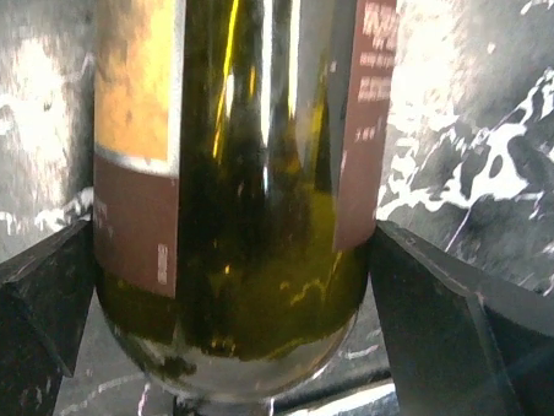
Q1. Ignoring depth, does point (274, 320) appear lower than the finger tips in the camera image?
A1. Yes

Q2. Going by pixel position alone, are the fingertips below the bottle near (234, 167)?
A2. Yes

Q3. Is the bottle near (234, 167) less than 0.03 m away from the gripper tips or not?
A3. No

